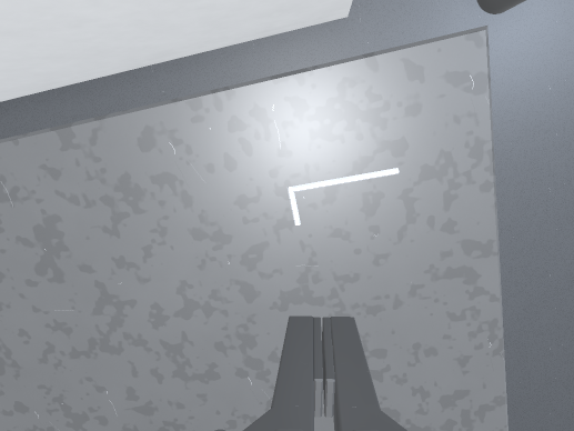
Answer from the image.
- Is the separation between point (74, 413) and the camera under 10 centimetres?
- no
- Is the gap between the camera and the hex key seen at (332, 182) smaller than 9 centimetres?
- no
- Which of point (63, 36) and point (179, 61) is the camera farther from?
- point (179, 61)
